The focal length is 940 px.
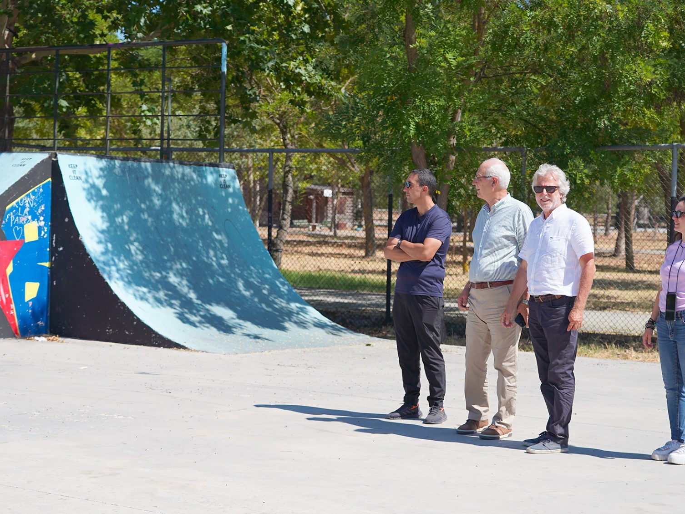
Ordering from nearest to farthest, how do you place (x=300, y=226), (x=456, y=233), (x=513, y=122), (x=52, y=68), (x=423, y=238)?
(x=423, y=238)
(x=513, y=122)
(x=52, y=68)
(x=456, y=233)
(x=300, y=226)

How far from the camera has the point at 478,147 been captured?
38.6ft

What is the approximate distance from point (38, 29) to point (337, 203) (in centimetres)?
4127

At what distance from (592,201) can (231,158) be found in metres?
25.9

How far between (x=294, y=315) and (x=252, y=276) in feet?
2.88

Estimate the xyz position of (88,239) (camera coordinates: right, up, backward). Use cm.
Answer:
(-294, 20, -1097)

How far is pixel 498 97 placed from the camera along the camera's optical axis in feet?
41.8

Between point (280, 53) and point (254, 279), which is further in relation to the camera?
point (280, 53)

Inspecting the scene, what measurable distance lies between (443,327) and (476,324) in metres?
5.97

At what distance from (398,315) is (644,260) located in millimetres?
25734

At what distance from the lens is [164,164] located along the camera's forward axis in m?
12.3

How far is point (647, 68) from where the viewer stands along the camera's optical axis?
36.3 ft

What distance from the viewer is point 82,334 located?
10850mm

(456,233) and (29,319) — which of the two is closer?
(29,319)

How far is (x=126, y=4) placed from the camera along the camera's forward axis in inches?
592

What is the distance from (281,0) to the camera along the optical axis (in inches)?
590

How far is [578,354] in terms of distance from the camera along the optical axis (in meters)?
10.8

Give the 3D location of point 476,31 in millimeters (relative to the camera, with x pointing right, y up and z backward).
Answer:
(1949, 3281, -13707)

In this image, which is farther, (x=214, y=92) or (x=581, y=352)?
(x=214, y=92)

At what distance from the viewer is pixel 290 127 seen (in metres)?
27.6

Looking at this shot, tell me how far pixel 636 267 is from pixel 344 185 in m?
23.9

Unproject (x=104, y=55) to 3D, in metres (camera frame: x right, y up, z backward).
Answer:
(-4.44, 3.76, -17.71)

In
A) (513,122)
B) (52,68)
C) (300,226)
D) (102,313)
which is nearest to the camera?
(102,313)
